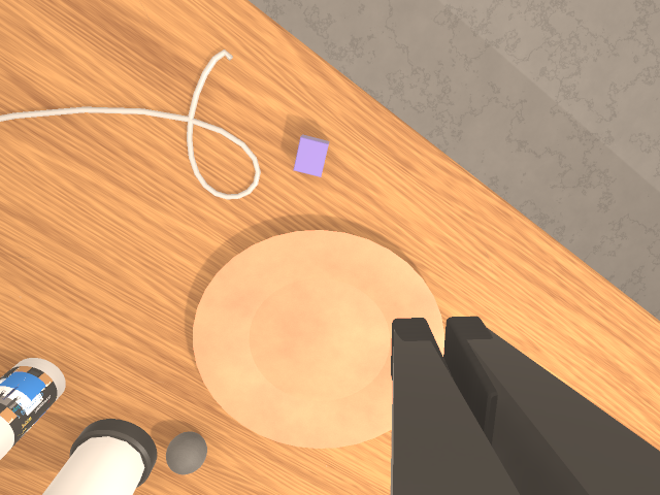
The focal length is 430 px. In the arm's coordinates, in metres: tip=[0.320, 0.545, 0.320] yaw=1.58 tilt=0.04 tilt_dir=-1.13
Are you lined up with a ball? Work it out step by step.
Ball: at (186, 453)
Where the gripper would land: (369, 168)
Gap right in the picture ≈ -0.193 m
Gap up in the picture ≈ -0.291 m
Picture right, in the arm's axes = (cos(yaw), sin(yaw)) = (cos(1.58), sin(1.58)) = (-0.009, 1.000)
Picture up, in the arm's axes = (-sin(yaw), cos(yaw)) = (-1.000, -0.009)
Move = gap right * picture right + gap up * picture up = -0.193 * (-0.009, 1.000) + (-0.291) * (-1.000, -0.009) = (0.293, -0.190) m
Target = tip + move = (0.320, 0.545) + (0.293, -0.190) = (0.613, 0.355) m
Distance to move = sqrt(0.293^2 + (-0.190)^2) = 0.349 m
Lined up (within 0.02 m)? 0.349 >= 0.02, so no
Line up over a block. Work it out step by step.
Block: at (310, 156)
Where the gripper would land: (369, 168)
Gap right in the picture ≈ -0.051 m
Gap up in the picture ≈ 0.014 m
Picture right, in the arm's axes = (cos(yaw), sin(yaw)) = (cos(1.58), sin(1.58)) = (-0.009, 1.000)
Picture up, in the arm's axes = (-sin(yaw), cos(yaw)) = (-1.000, -0.009)
Move = gap right * picture right + gap up * picture up = -0.051 * (-0.009, 1.000) + 0.014 * (-1.000, -0.009) = (-0.014, -0.051) m
Target = tip + move = (0.320, 0.545) + (-0.014, -0.051) = (0.306, 0.494) m
Distance to move = sqrt((-0.014)^2 + (-0.051)^2) = 0.053 m
Lined up before the move (within 0.02 m)? 0.053 >= 0.02, so no
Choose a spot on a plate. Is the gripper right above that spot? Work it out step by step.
Plate: at (308, 336)
Where the gripper would land: (369, 168)
Gap right in the picture ≈ -0.061 m
Gap up in the picture ≈ -0.171 m
Picture right, in the arm's axes = (cos(yaw), sin(yaw)) = (cos(1.58), sin(1.58)) = (-0.009, 1.000)
Picture up, in the arm's axes = (-sin(yaw), cos(yaw)) = (-1.000, -0.009)
Move = gap right * picture right + gap up * picture up = -0.061 * (-0.009, 1.000) + (-0.171) * (-1.000, -0.009) = (0.172, -0.059) m
Target = tip + move = (0.320, 0.545) + (0.172, -0.059) = (0.492, 0.486) m
Distance to move = sqrt(0.172^2 + (-0.059)^2) = 0.182 m
Lined up (within 0.02 m)? 0.182 >= 0.02, so no
